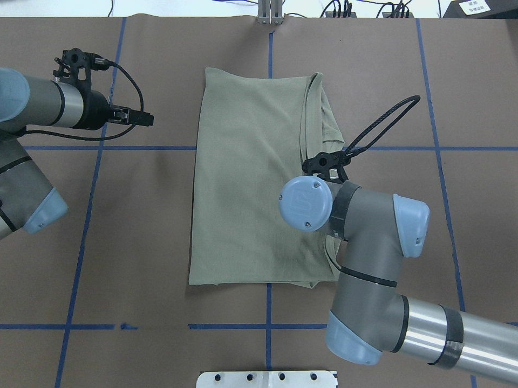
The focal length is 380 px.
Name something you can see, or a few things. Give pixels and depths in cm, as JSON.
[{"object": "aluminium frame post", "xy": [270, 12], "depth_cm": 99.1}]
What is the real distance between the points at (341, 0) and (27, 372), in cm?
120.1
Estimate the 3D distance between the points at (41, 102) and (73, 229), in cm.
34.8
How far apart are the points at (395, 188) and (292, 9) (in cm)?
69.4
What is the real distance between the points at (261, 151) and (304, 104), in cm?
17.0
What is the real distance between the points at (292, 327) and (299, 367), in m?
0.074
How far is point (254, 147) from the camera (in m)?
0.887
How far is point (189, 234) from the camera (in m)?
0.821
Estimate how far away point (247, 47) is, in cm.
101.1
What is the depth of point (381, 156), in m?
0.895
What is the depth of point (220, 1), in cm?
120.3
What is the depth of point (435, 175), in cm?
87.6
